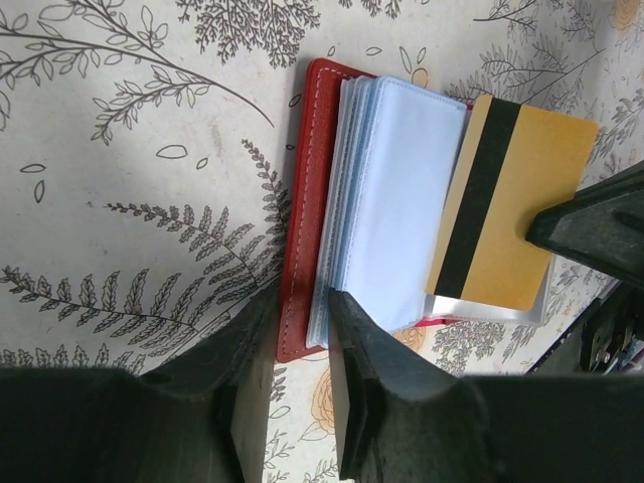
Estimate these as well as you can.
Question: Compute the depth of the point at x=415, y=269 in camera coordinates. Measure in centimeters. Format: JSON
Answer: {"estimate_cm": 18.0}

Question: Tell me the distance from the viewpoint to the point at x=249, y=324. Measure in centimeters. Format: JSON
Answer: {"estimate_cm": 10.5}

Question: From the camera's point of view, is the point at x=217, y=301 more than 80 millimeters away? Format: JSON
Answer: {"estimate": true}

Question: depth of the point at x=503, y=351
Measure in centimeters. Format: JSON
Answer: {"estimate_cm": 28.7}

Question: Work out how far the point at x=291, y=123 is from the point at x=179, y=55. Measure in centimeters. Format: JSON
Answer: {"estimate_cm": 4.0}

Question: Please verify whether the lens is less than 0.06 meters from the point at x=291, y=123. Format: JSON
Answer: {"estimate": false}

